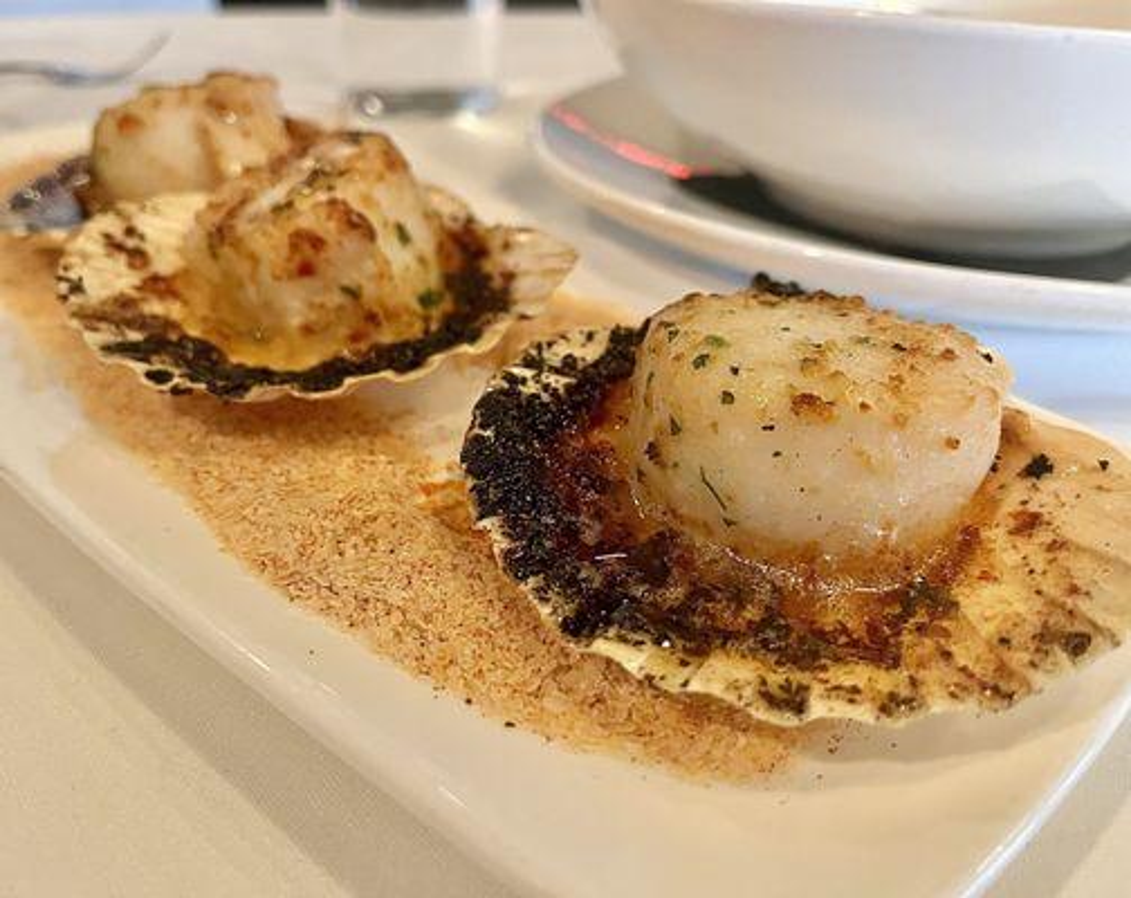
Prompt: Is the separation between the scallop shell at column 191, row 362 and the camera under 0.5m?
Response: yes

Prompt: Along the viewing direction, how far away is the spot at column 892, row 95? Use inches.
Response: 14.4in

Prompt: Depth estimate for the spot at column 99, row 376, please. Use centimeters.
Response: 34.1cm

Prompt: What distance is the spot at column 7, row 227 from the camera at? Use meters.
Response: 0.395m

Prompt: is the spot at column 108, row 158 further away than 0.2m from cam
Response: yes

